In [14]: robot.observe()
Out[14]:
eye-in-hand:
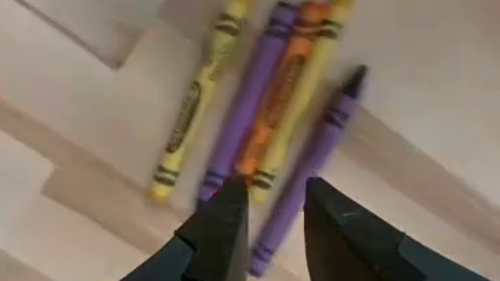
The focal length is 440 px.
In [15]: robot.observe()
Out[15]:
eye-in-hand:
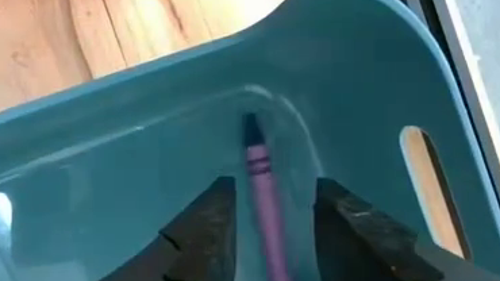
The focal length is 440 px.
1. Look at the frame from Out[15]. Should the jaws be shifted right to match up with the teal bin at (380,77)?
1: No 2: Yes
2
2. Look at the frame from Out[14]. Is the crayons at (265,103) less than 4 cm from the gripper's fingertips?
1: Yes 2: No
2
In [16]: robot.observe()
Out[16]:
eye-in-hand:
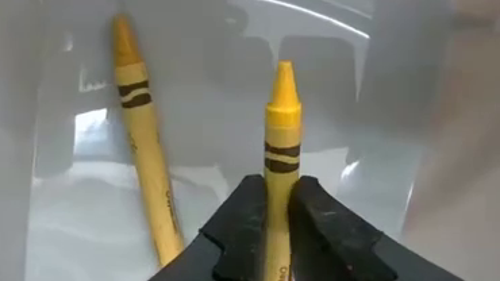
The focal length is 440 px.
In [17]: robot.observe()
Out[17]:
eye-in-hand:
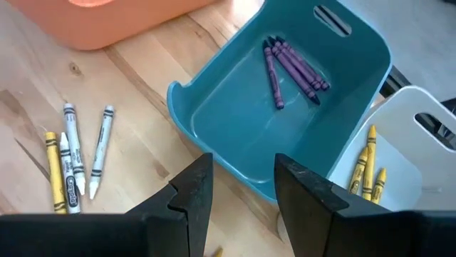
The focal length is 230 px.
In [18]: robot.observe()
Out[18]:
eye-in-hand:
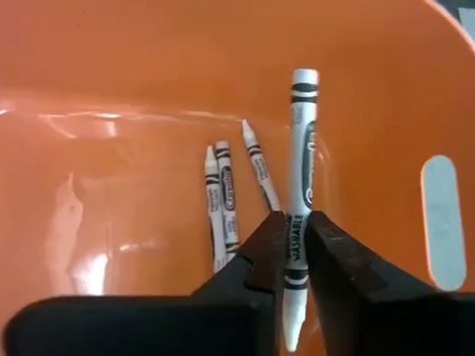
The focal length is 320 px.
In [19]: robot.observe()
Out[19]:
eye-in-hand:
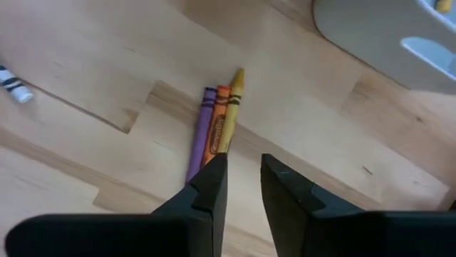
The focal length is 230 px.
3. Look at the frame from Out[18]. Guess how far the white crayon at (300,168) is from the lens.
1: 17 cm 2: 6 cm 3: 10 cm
3
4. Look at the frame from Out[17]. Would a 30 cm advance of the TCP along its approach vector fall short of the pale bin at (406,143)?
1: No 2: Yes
1
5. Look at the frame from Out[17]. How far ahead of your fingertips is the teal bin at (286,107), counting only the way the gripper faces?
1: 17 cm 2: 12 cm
1
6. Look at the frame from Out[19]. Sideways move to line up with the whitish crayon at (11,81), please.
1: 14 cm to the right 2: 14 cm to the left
2
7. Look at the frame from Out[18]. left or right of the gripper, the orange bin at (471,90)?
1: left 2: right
2
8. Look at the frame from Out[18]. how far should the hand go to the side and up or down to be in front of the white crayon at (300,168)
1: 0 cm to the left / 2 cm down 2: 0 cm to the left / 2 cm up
2
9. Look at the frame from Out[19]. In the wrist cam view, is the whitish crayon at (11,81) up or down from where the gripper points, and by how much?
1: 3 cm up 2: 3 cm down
1
